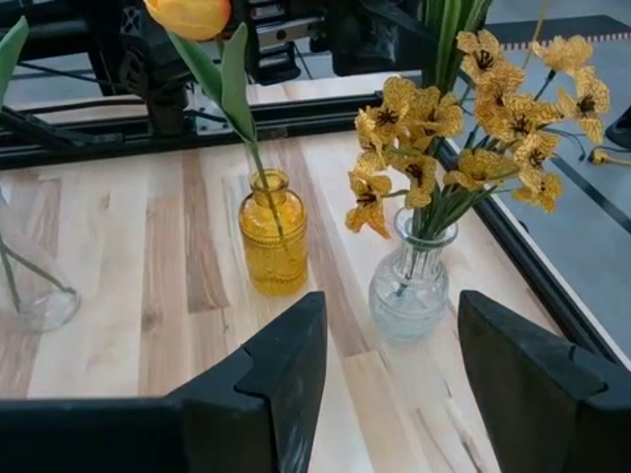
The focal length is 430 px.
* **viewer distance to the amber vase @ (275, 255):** 15.8 in
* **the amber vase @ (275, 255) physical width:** 2.3 in
